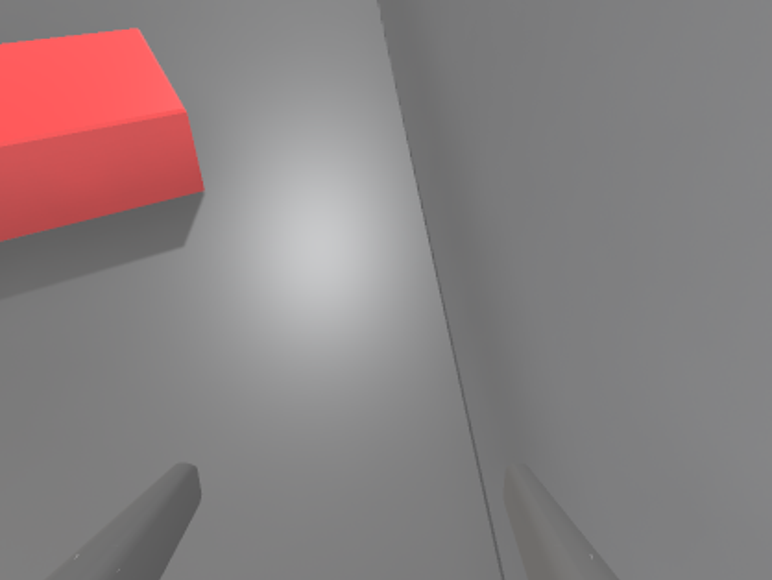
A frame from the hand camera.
In the pointing direction, the distance still to close between the jaws and point 311,374 is 7 centimetres.
In its own frame, the gripper should go toward point 643,235 by 8 centimetres right and 6 centimetres up.
To center on point 311,374, the arm must translate left.
